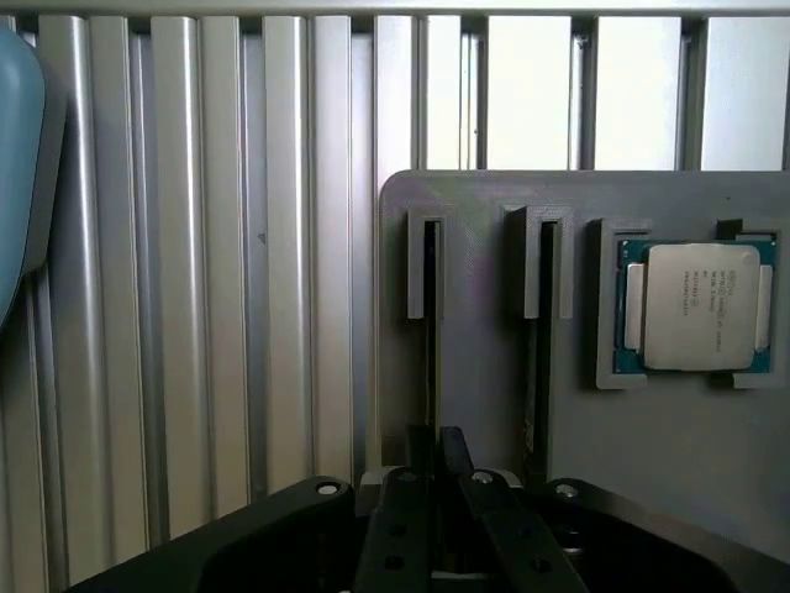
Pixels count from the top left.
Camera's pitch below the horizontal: 87°
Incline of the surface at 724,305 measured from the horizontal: 2°
